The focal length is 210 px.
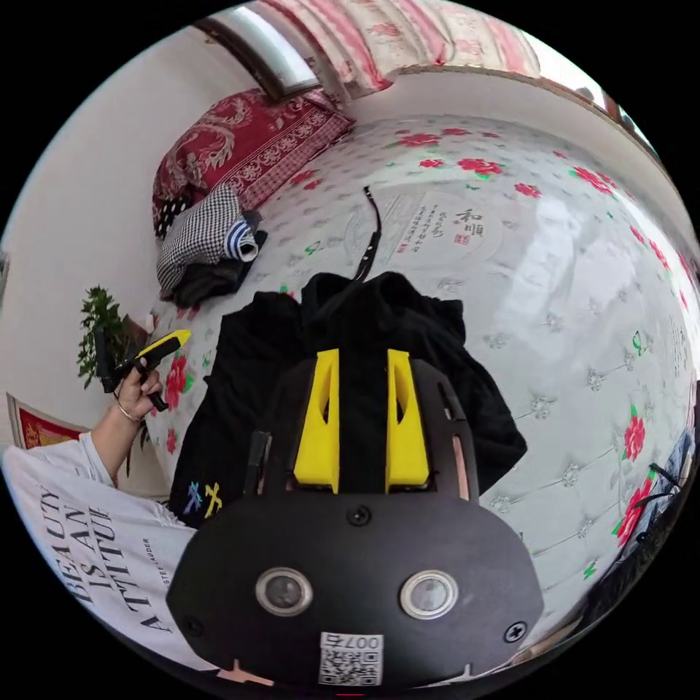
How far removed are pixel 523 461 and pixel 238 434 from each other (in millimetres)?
581

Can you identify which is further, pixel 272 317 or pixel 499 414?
pixel 272 317

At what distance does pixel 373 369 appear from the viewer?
1.089 ft

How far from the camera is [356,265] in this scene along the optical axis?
0.49 meters

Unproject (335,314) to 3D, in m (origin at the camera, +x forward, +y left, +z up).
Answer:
(0.367, 0.031, 0.080)

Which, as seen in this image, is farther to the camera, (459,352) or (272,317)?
(272,317)

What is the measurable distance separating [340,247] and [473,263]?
14.00 inches

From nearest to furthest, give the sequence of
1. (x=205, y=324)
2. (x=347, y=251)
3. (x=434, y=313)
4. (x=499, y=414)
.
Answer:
1. (x=499, y=414)
2. (x=434, y=313)
3. (x=347, y=251)
4. (x=205, y=324)

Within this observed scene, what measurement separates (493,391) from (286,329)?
0.40 m

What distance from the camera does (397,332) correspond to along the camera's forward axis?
30.7 centimetres

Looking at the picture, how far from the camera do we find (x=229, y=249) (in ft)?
1.77

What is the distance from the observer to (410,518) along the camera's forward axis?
43 mm

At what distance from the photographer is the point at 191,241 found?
48.3cm

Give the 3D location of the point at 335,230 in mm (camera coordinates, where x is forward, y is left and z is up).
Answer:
(573, 54, 402)

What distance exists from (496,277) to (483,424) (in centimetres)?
30.0

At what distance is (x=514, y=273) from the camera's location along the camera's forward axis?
332 millimetres

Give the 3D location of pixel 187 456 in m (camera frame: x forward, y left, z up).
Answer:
(0.491, 0.534, -0.314)

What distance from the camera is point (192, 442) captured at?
49.2 cm

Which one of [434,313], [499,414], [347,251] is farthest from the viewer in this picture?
[347,251]

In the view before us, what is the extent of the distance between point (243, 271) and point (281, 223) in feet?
0.91

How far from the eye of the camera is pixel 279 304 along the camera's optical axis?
41.9cm

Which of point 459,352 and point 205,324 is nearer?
point 459,352

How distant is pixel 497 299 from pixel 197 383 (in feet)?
2.90
